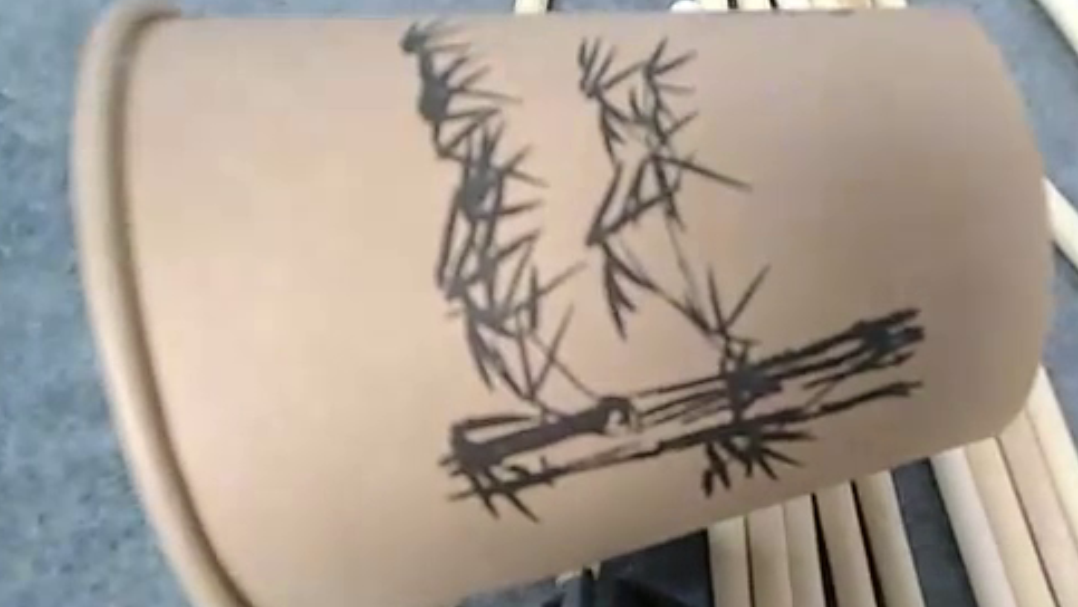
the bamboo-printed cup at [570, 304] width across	0.048m
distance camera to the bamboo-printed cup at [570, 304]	0.076m
